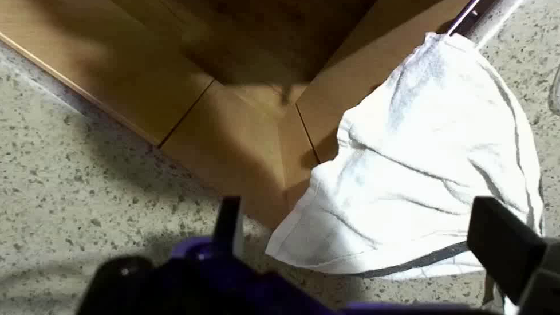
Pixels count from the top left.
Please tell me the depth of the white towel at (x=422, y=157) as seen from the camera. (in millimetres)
443 millimeters.

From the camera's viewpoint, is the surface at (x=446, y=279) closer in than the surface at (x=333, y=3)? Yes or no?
Yes.

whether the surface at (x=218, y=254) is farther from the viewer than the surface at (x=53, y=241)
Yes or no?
No.

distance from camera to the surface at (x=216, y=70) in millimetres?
1304 millimeters.

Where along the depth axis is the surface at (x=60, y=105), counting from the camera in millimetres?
414 millimeters.

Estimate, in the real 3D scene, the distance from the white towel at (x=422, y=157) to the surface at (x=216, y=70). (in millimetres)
966 millimeters.

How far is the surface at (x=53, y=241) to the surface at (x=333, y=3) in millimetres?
1066 millimeters.

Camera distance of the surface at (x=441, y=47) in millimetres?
424 millimeters.

